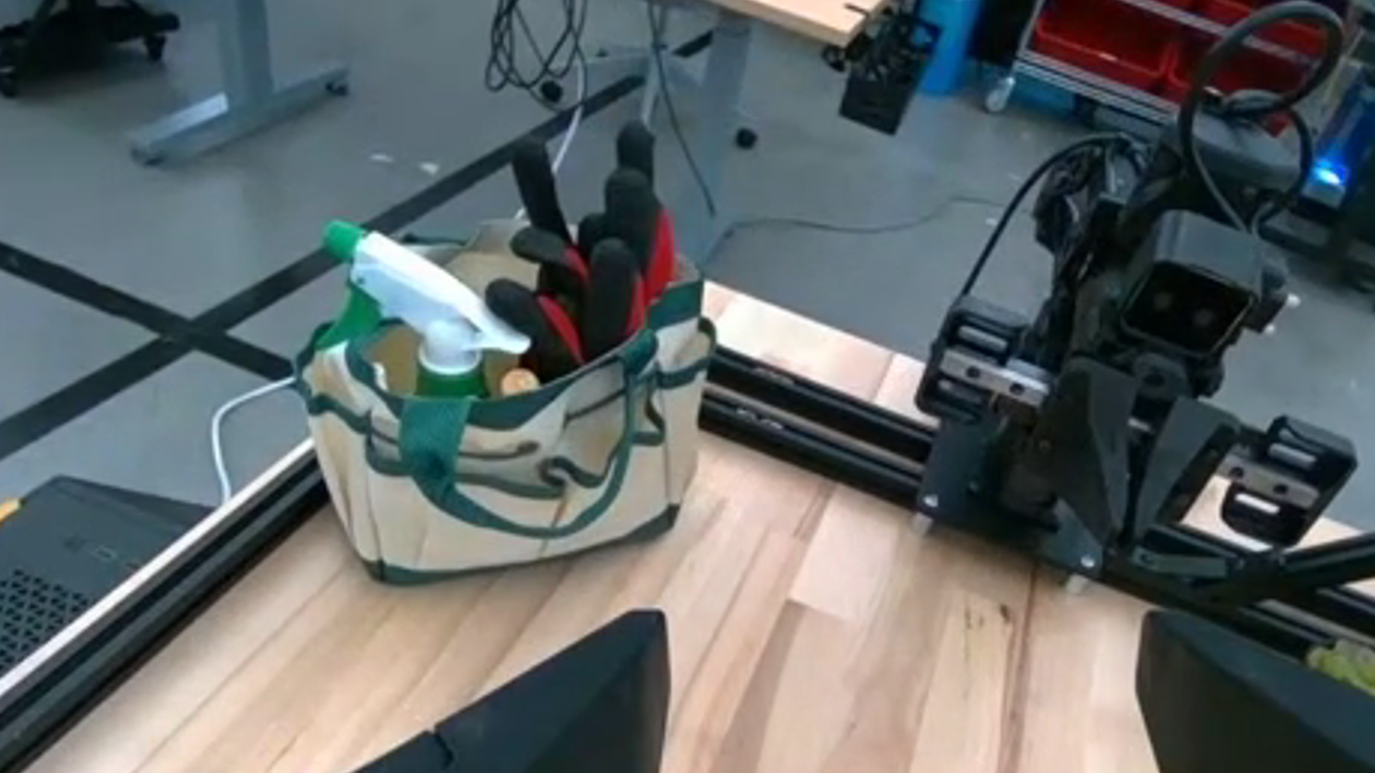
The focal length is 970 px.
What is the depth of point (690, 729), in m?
0.48
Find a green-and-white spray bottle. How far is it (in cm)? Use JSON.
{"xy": [414, 292], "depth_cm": 42.1}
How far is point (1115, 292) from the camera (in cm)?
43.3
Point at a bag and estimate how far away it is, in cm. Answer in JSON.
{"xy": [513, 480], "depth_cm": 43.9}
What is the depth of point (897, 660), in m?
0.55
